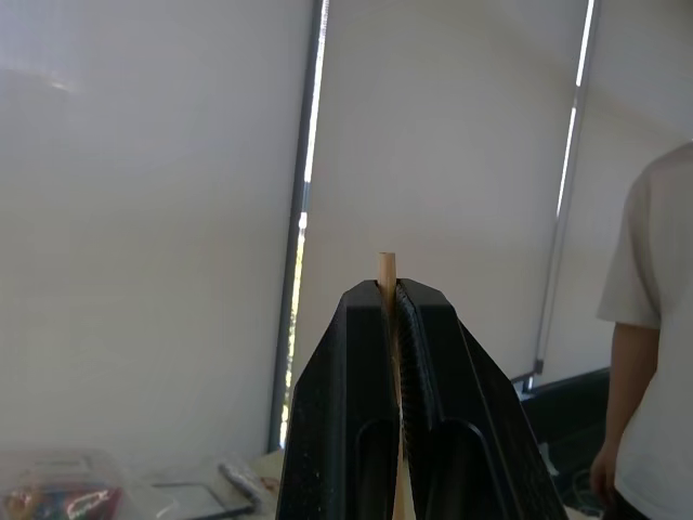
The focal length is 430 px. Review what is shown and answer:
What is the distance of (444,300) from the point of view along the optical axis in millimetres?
81

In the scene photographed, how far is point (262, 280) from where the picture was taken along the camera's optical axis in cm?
89.4

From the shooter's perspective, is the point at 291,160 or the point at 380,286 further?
the point at 291,160

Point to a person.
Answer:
(650,347)

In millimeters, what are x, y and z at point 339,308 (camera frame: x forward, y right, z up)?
(82, -1, -9)

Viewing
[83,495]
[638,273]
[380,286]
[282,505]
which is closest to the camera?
[282,505]

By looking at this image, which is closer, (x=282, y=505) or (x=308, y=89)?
(x=282, y=505)

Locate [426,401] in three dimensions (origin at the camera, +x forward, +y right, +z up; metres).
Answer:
(0.064, 0.012, -0.021)

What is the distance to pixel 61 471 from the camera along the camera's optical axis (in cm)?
45.2

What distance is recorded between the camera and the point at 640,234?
0.74 m

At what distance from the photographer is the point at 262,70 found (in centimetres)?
81.7

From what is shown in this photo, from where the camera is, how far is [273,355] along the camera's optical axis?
94.6cm

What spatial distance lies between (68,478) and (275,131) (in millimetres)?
656

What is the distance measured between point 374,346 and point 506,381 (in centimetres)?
2.2

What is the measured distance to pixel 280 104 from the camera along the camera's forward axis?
2.803 ft

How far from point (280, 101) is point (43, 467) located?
69.9 centimetres

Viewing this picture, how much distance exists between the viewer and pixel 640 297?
2.459ft

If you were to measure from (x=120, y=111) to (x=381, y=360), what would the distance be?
2.449ft
